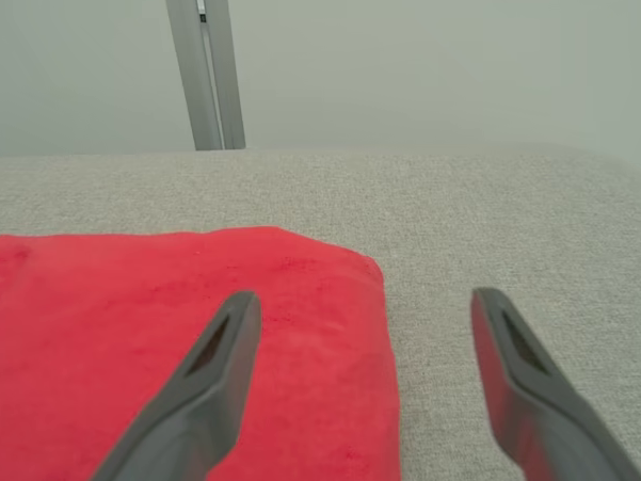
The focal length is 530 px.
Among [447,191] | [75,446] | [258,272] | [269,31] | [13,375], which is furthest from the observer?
[269,31]

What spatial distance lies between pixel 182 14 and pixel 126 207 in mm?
420

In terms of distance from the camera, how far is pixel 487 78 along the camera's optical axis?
0.729 meters

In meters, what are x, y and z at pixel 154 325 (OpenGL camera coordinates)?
(-0.070, -0.036, -0.221)

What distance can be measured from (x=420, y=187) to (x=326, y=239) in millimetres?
105

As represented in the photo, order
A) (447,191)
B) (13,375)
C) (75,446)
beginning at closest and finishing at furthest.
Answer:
(75,446) < (13,375) < (447,191)

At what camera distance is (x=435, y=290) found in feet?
0.948

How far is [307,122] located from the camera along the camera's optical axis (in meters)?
0.772

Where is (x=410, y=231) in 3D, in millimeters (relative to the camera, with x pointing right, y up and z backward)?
(58, 5, -339)

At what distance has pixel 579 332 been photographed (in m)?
0.262

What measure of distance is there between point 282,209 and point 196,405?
0.954 feet

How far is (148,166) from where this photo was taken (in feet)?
1.449

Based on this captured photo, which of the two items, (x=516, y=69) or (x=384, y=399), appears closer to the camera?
(x=384, y=399)

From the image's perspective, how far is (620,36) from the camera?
69.4 centimetres

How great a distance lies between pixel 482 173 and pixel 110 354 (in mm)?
320

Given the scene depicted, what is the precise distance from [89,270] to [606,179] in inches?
15.35

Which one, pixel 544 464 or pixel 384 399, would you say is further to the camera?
pixel 384 399

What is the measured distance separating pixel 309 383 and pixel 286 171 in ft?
0.860

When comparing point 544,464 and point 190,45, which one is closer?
point 544,464

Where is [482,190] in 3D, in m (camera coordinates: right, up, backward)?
(0.123, 0.038, -0.394)

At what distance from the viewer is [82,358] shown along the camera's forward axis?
0.210m

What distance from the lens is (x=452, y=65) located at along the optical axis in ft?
2.370

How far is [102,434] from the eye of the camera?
182mm
